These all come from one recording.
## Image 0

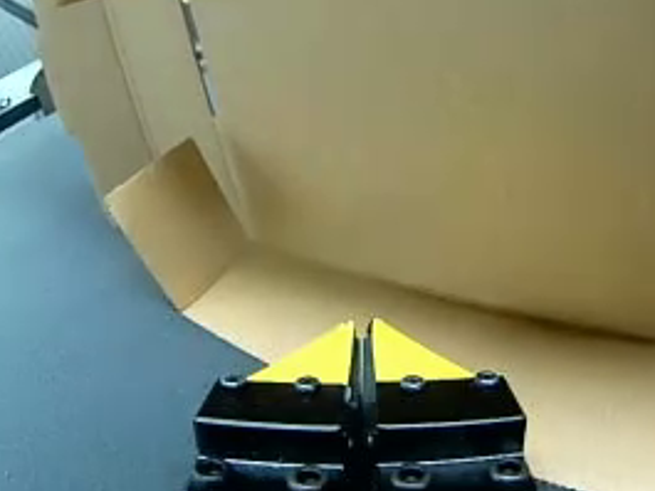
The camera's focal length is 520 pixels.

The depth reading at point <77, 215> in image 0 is 25.5 centimeters.
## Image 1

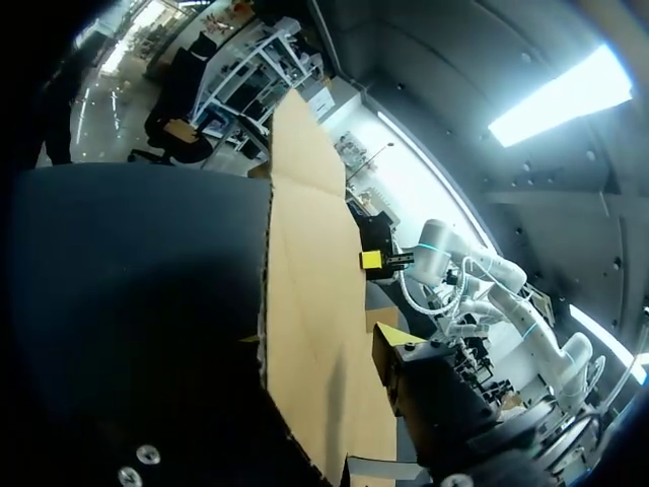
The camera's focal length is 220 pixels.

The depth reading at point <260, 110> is 258.8 centimeters.
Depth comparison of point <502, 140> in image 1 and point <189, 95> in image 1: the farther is point <502, 140> in image 1.
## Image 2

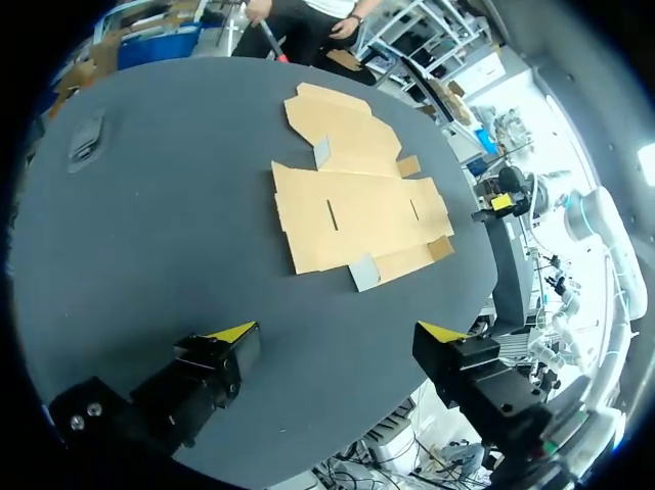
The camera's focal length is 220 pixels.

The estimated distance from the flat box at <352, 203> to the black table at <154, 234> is 26.3 centimeters.
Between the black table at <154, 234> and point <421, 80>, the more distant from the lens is point <421, 80>.
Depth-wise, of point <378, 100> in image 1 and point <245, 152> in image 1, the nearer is point <245, 152> in image 1.
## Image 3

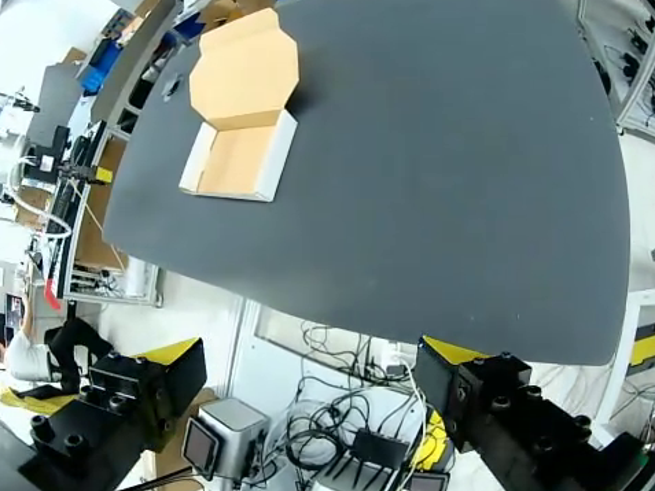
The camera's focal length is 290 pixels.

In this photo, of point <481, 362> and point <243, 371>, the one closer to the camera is point <481, 362>.
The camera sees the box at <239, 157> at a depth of 47.5 centimeters.
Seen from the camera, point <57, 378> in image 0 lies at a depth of 14.2 centimeters.
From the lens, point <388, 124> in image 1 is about 396.5 centimeters away.
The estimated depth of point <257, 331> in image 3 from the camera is 122.1 centimeters.
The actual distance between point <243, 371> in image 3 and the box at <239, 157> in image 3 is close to 102.0 centimeters.
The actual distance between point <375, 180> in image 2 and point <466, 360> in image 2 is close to 33.6 centimeters.
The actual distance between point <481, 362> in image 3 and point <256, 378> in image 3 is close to 123.5 centimeters.
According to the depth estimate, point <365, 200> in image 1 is 455.8 centimeters from the camera.
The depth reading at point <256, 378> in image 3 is 113.5 centimeters.
